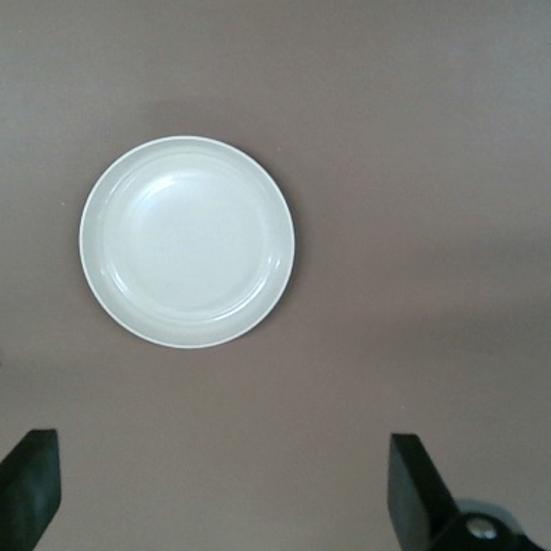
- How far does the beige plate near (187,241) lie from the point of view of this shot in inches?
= 21
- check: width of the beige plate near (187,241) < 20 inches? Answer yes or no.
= Yes
